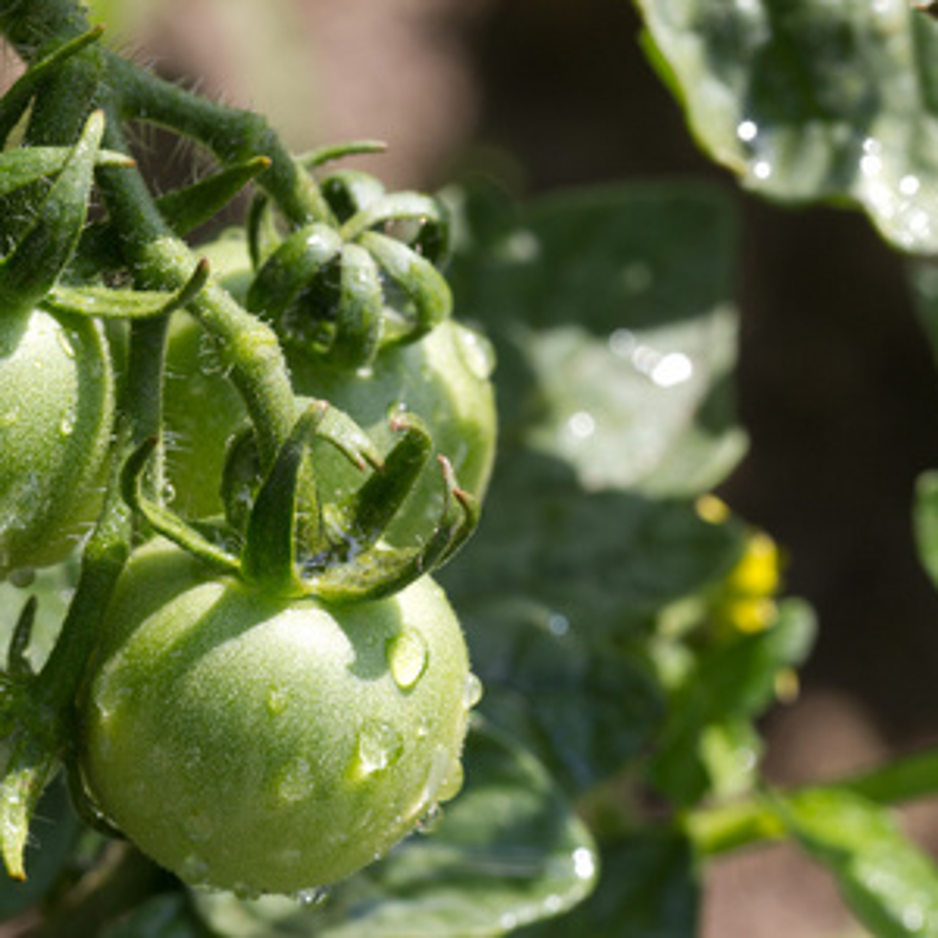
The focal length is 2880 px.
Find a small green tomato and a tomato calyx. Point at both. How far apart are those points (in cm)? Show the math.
Small green tomato: pixel (270, 723), depth: about 25.5 cm
Tomato calyx: pixel (311, 529), depth: about 26.2 cm
Offset across the image: about 1.7 cm
Depth offset = 26.2 - 25.5 = 0.7 cm
Distance = sqrt(offset across the image^2 + depth offset^2) = sqrt(1.7^2 + 0.7^2) = 1.8 cm
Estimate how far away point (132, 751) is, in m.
0.258
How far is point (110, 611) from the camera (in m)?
0.267
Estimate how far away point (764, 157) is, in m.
0.334
